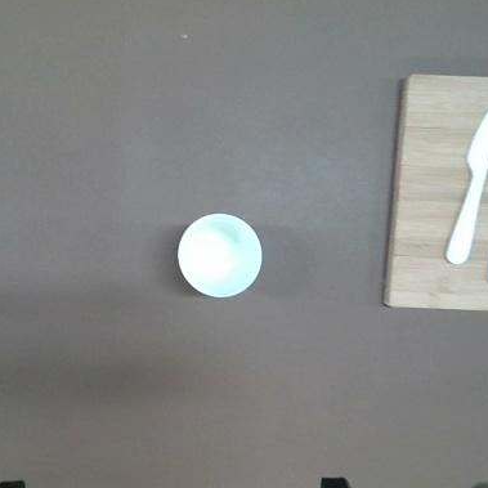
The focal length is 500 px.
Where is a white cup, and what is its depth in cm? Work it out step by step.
Location: (219, 250)
Endpoints: (178, 255), (262, 255)
Span in pixels = 262 - 178 = 84 px
Real span ≈ 8.3 cm
Distance = focal length · real span / span in pixels = 500 · 8.3 / 84 = 49.4 cm
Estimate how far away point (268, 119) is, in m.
0.52
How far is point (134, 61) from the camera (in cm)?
50.7
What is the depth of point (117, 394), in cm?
55.8
